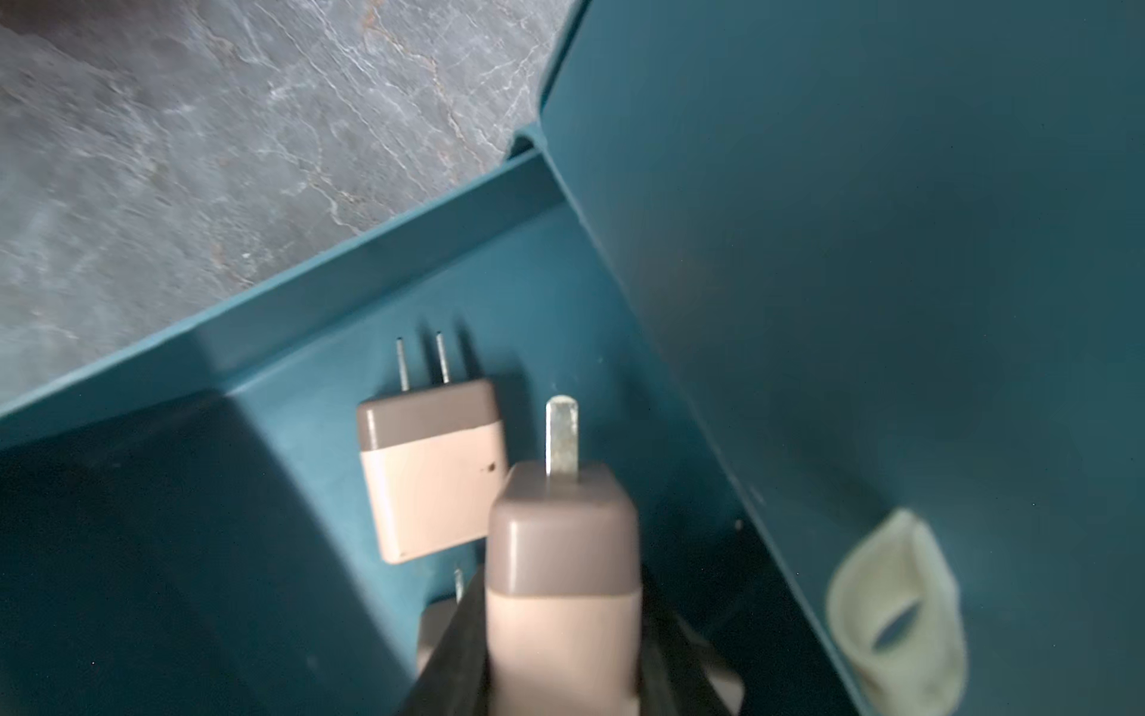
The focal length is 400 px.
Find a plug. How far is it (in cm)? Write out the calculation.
Pixel: (431, 436)
Edge pixels: (361, 458), (503, 429)
Span in pixels = √((503 − 361)² + (458 − 429)²) = 145 px
Physical span ≈ 4.0 cm
Distance from the camera = focal length × physical span / span in pixels = 400 × 4.0 / 145 = 11.0 cm
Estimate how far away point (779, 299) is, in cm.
5.8
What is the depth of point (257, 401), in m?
0.126
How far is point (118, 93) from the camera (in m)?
0.179
